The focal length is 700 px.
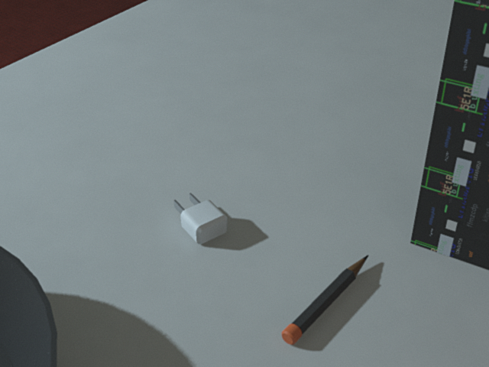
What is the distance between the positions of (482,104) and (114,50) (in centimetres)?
40.5

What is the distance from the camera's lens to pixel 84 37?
27.83 inches

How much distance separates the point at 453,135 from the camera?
1.321 feet

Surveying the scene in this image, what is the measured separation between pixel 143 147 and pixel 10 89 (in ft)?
0.52

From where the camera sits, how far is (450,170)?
41.7 cm

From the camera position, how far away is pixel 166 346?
40.2 centimetres

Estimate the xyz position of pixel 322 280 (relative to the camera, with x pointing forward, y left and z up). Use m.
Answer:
(0.440, -0.049, -0.061)

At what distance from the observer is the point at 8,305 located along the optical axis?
1.300 feet

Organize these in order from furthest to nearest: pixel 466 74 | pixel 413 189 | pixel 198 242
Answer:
1. pixel 413 189
2. pixel 198 242
3. pixel 466 74

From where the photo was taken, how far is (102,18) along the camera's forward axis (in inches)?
105.71

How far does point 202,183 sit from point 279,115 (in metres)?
0.11

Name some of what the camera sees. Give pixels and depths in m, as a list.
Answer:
- plug (202, 219): 0.462 m

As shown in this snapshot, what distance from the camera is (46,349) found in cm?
35.2

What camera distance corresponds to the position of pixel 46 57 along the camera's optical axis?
67.5 cm

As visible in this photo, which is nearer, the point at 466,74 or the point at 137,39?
the point at 466,74

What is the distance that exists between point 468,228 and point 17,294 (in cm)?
27.1

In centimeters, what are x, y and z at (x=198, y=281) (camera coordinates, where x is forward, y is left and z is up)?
(44.1, 2.9, -6.2)

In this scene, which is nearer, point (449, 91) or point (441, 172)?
point (449, 91)
